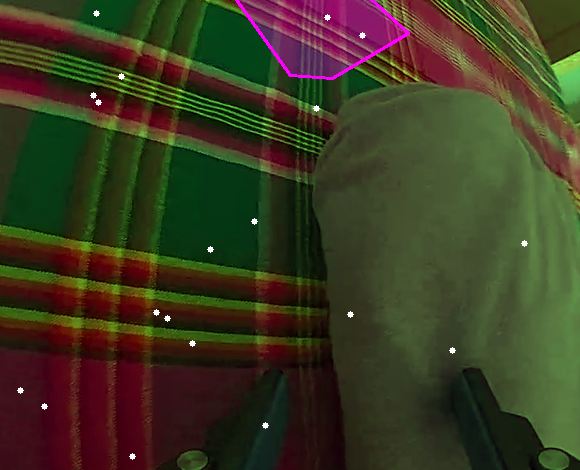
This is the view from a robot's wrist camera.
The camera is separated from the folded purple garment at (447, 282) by 12.1 centimetres.
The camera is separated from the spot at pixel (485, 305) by 12.1 centimetres.
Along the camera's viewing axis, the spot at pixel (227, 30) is 16.3 centimetres out.
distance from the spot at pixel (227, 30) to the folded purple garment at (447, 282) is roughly 13.3 centimetres
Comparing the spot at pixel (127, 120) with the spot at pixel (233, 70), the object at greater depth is the spot at pixel (233, 70).
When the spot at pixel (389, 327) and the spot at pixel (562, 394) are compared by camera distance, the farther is the spot at pixel (562, 394).
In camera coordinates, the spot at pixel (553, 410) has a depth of 12.7 centimetres.
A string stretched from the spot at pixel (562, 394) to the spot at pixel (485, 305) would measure 6.4 centimetres.
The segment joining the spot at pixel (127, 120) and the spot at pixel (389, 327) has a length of 10.4 centimetres.
